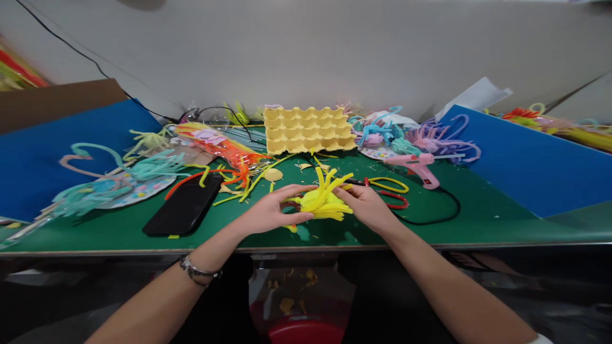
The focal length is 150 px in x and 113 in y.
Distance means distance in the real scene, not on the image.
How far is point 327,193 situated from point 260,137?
1.424 ft

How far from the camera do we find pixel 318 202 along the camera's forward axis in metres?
0.192

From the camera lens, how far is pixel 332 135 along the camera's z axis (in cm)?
45.7

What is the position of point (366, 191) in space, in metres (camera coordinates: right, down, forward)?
(0.096, 0.039, 0.222)

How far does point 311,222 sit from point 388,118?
17.75 inches

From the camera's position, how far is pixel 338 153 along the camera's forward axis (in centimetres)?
46.1

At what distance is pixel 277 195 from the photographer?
0.216 metres

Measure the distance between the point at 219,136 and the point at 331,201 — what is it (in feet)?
1.256

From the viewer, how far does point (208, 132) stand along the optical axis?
1.406ft

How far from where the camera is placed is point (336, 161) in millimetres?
428

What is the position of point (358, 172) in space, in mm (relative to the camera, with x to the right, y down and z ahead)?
(149, 4, 391)

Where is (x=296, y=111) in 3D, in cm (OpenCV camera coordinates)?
(-1.5, -24.8, 47.5)

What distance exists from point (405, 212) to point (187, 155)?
0.542m

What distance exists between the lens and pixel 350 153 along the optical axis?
46.5 cm

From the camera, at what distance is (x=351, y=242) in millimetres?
245

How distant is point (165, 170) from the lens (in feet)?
1.156

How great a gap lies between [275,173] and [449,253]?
897 mm

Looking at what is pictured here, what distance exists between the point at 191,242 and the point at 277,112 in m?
0.470
